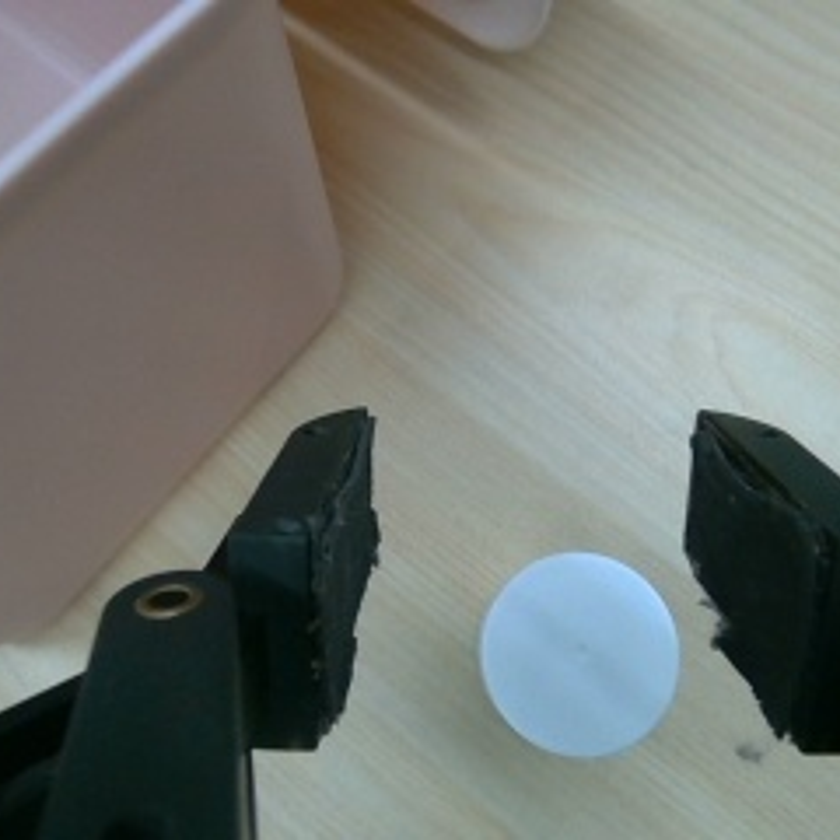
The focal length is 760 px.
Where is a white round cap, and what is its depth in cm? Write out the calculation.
Location: (582, 659)
Edges: (508, 583), (651, 727)
Size in pixels = √((651 - 508)² + (727 - 583)²) = 203 px
Physical size ≈ 3.9 cm
Distance from the camera = focal length · physical size / size in pixels = 760 · 3.9 / 203 = 14.6 cm
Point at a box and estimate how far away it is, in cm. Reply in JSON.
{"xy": [36, 264], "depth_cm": 11.2}
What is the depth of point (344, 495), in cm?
8.4
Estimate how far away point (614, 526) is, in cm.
21.3
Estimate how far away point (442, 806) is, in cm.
19.2
